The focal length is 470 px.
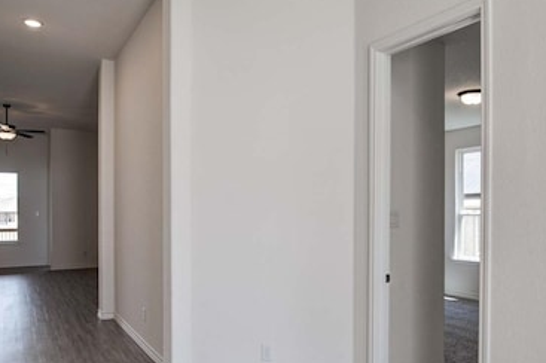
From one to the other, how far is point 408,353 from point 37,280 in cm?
789

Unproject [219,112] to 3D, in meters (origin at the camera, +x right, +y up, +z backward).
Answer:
(-0.37, 0.48, -3.36)

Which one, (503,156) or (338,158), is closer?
(503,156)

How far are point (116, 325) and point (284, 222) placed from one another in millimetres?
3316

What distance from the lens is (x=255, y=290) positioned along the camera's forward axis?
3226 mm

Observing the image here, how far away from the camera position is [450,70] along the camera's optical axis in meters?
5.07

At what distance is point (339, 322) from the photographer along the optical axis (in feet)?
10.1

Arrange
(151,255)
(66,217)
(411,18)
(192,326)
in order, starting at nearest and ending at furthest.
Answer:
(411,18), (192,326), (151,255), (66,217)

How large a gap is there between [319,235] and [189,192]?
3.16ft

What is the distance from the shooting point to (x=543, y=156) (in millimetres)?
1978

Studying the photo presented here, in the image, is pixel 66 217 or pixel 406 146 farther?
pixel 66 217

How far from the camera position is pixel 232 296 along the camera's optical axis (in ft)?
10.7

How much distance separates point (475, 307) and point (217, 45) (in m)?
5.35

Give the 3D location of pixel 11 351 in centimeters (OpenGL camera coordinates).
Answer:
(-245, -161, -445)

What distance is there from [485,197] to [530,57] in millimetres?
655

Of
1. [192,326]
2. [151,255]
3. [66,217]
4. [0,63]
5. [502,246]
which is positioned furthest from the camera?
[66,217]

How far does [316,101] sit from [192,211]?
1151 mm

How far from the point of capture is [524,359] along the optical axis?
6.58 ft

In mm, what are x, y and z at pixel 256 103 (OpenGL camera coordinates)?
(-106, 535, -3304)

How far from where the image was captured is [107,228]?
19.1 ft

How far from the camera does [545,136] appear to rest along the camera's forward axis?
78.0 inches

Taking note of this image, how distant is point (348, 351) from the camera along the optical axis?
304 centimetres

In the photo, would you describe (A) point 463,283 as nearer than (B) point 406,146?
No
